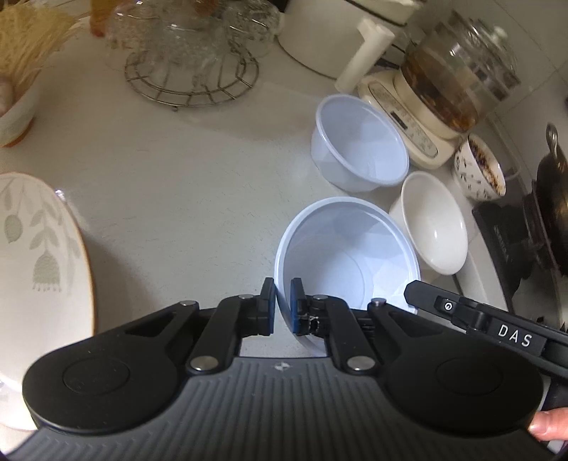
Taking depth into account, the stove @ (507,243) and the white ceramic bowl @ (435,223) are eleven inches apart.
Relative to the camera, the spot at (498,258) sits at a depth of fourteen inches.
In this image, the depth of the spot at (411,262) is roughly seven inches.
